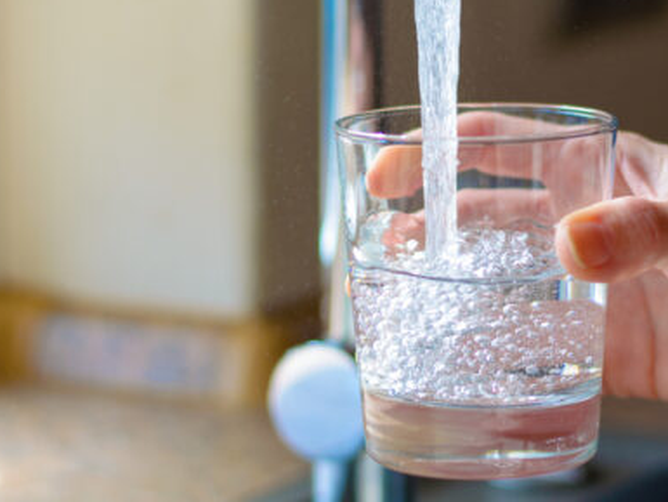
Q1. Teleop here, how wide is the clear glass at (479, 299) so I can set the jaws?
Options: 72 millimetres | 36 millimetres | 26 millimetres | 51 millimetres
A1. 72 millimetres

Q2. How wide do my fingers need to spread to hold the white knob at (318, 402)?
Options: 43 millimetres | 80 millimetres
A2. 43 millimetres

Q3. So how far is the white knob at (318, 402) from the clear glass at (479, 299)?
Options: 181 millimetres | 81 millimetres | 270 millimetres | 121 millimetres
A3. 181 millimetres

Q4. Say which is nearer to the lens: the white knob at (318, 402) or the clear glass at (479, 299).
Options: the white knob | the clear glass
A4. the clear glass

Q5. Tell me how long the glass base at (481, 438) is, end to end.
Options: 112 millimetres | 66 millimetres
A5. 66 millimetres

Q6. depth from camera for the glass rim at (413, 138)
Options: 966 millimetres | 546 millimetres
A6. 546 millimetres

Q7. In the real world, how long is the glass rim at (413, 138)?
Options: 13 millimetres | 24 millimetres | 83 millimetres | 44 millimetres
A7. 83 millimetres

